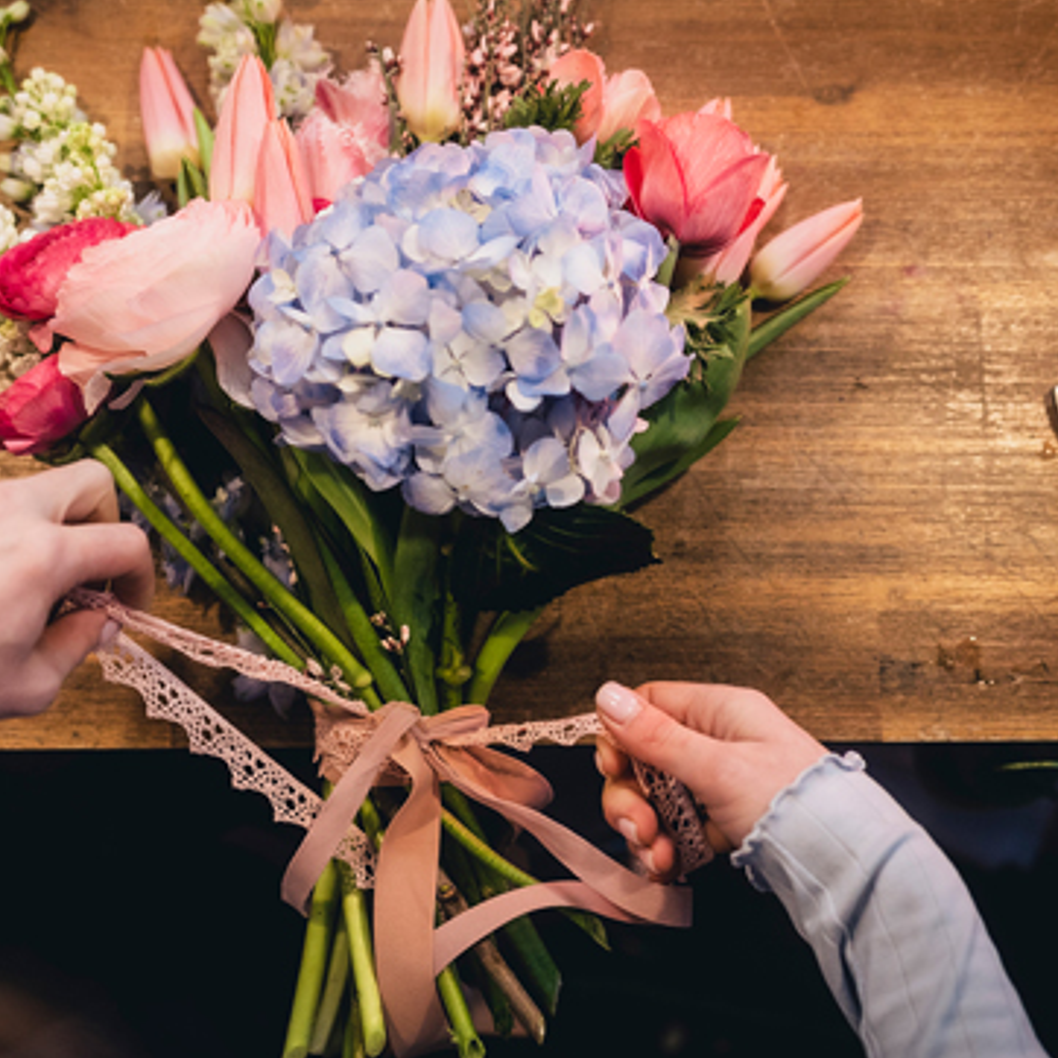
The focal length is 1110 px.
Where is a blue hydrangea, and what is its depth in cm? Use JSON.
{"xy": [472, 328], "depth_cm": 37.2}
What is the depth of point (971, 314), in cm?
60.9
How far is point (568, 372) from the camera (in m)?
0.380
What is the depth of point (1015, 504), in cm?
60.4
